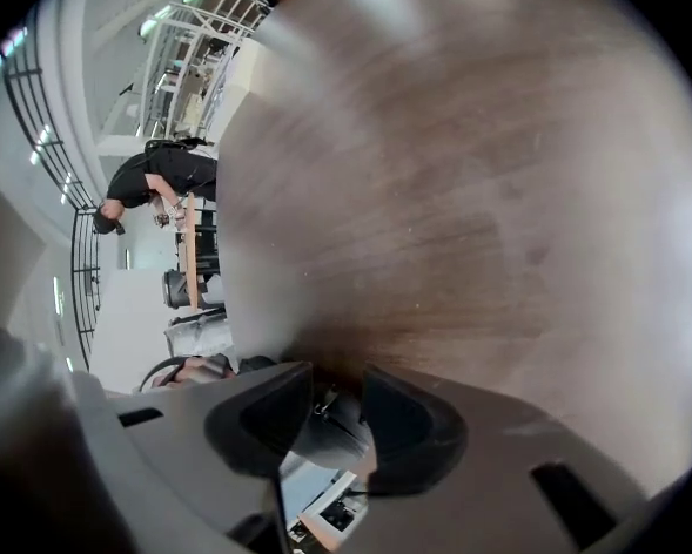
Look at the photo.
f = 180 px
How far away does point (271, 174) sit from the point where this was shot? Give it in millimetres. Answer in JSON.
Answer: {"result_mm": 166}
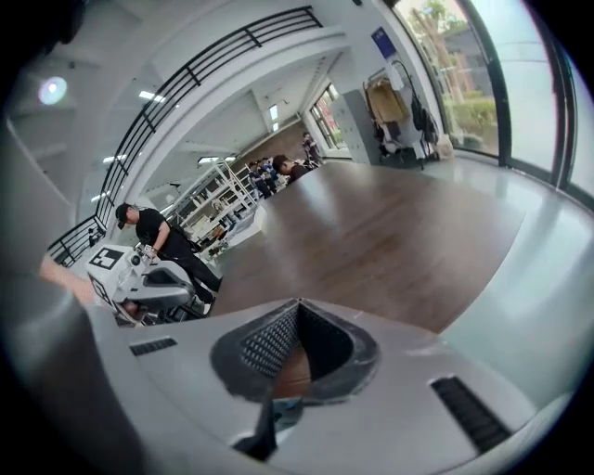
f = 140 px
How far away does point (345, 240) sit from the point where this was shot? Give it in millimetres. Answer in JSON.
Answer: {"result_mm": 324}
